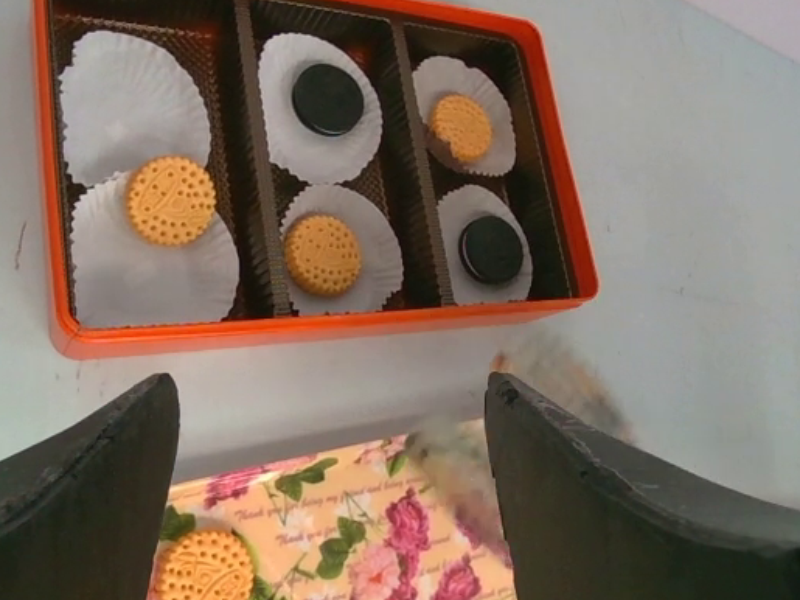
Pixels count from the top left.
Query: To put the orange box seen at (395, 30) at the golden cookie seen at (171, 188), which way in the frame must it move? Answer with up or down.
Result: down
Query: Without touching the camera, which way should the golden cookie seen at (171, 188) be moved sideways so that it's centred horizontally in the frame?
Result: right
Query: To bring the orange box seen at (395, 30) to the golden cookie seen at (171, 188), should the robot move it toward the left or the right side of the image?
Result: left
